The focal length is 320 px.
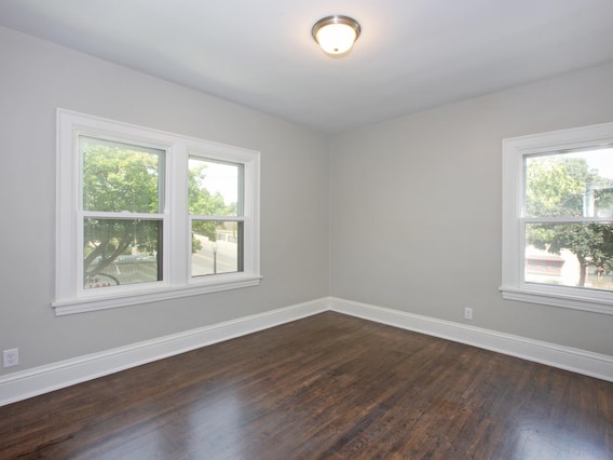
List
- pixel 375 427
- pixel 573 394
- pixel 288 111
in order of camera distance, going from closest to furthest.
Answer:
pixel 375 427 < pixel 573 394 < pixel 288 111

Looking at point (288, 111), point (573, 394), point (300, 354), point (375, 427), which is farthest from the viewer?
point (288, 111)

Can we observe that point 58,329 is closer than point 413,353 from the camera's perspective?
Yes

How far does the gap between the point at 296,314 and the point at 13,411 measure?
2.89m

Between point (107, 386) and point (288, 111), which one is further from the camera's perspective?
point (288, 111)

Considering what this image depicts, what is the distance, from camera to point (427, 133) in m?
3.87

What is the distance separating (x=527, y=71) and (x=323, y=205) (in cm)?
287

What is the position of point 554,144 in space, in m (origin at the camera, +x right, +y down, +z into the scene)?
(2.32, -0.80, 2.97)

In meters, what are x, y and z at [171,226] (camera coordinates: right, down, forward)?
(-1.36, -0.04, 3.26)

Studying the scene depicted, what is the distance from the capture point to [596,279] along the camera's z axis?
283 centimetres

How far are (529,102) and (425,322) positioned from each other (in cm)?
259

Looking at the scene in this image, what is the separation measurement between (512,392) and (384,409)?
108 centimetres

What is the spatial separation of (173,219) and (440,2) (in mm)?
2848

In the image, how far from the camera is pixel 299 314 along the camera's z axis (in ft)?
14.7

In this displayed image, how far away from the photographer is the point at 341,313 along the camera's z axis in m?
4.73

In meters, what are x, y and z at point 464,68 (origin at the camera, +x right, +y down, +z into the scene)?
(1.41, -1.44, 2.84)

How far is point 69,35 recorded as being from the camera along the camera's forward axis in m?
2.46

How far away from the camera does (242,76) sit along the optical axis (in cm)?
307

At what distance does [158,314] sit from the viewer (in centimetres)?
315

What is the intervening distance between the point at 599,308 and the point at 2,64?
5118 mm

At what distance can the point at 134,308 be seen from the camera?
3.00m

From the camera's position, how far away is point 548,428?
6.78 feet

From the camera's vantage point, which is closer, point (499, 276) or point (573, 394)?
point (573, 394)
